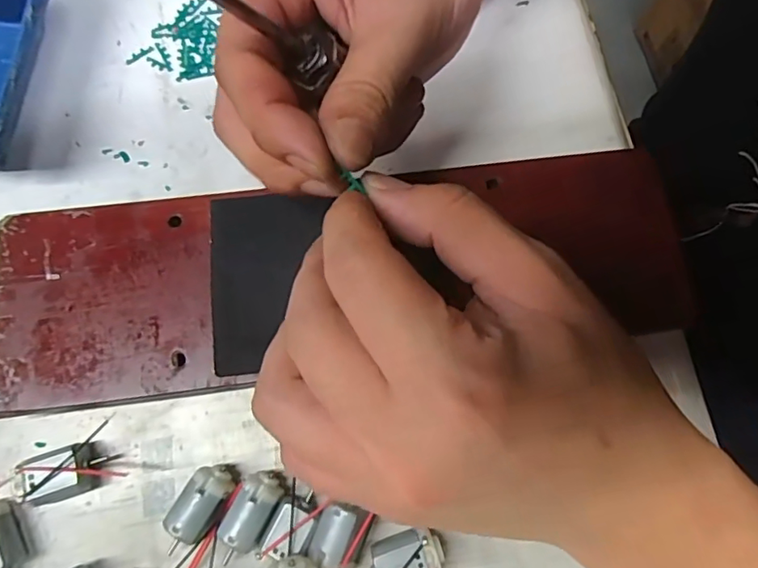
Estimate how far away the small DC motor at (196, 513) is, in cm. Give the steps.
Edges: (226, 464), (170, 552)
Physical size ≈ 4.2 cm
Size in pixels = √((226 − 170)² + (552 − 464)²) = 104 px
Focal length ≈ 530 px
Depth = focal length × physical size ÷ size in pixels = 530 × 4.2 ÷ 104 = 21.4 cm
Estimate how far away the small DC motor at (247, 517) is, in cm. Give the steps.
Edges: (272, 471), (224, 563)
Physical size ≈ 4.2 cm
Size in pixels = √((272 − 224)² + (563 − 471)²) = 104 px
Depth = focal length × physical size ÷ size in pixels = 530 × 4.2 ÷ 104 = 21.4 cm
